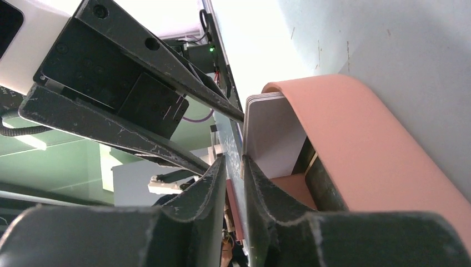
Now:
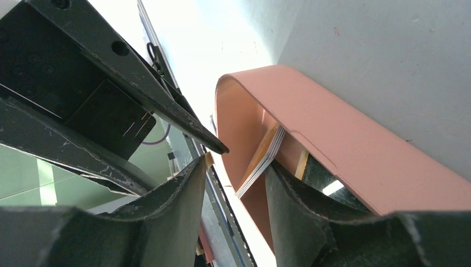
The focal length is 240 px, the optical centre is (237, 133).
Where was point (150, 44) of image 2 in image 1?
[203, 12]
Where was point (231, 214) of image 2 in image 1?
hidden
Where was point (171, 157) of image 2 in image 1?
[214, 129]
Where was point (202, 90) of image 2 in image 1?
[256, 78]
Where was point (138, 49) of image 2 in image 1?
[191, 14]
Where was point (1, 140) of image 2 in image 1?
moved
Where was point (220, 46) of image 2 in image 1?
[289, 33]
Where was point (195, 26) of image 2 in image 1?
[258, 0]
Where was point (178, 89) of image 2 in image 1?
[228, 66]
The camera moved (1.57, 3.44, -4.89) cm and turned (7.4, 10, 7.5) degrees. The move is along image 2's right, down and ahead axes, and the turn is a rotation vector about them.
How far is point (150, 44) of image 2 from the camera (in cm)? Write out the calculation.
Same point in image 1: (203, 12)
Lens distortion: small
Corrected for the turn = (203, 12) rotated by (-7.4, -10, -7.5) degrees = (148, 52)
Shift in y = 52 - 44 = 8 px, too small to triangulate
Estimated depth ≈ 54.8 cm
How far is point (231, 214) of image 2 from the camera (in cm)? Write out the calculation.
Same point in image 1: hidden, so can't triangulate
Estimated depth ≈ 40.6 cm
